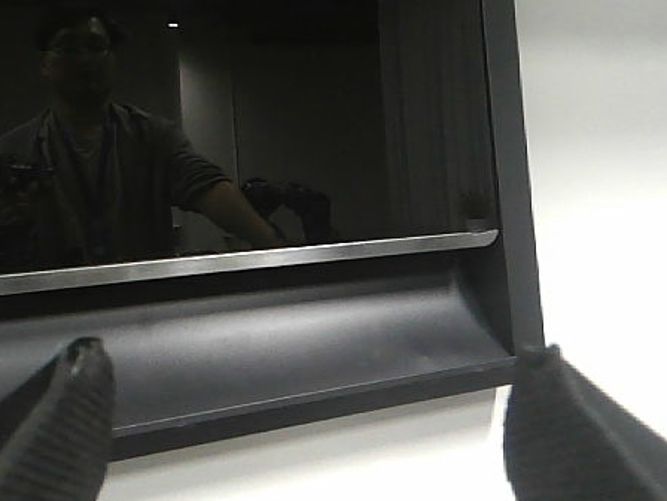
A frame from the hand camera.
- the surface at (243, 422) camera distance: 53.2 centimeters
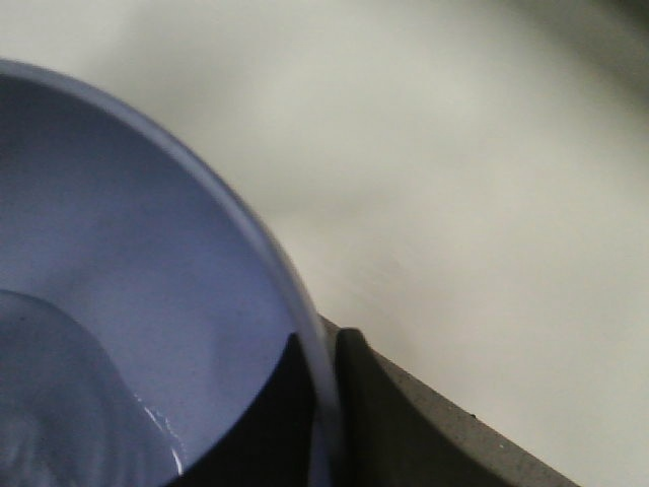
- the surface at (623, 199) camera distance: 25.1 centimeters
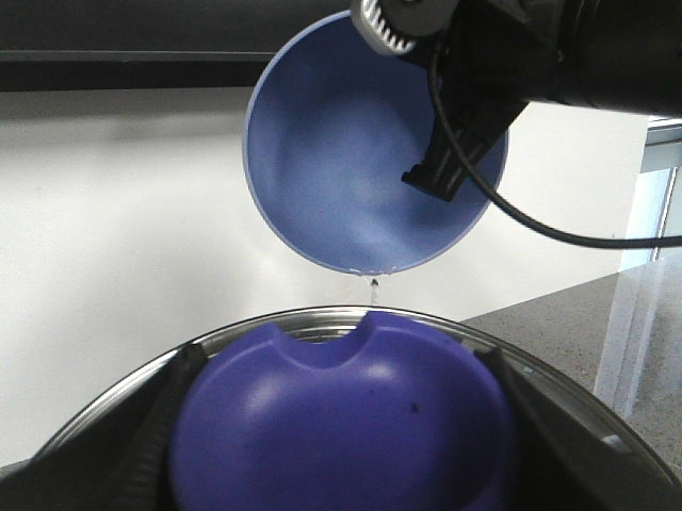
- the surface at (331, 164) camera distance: 32.3 centimeters
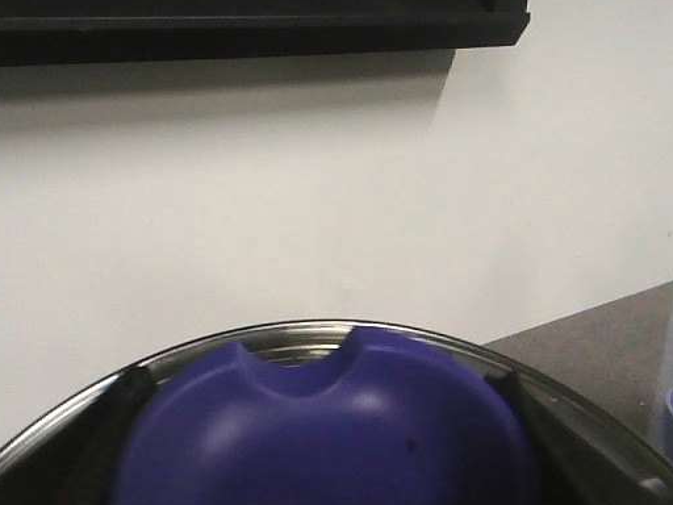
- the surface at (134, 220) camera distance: 43.5 centimeters
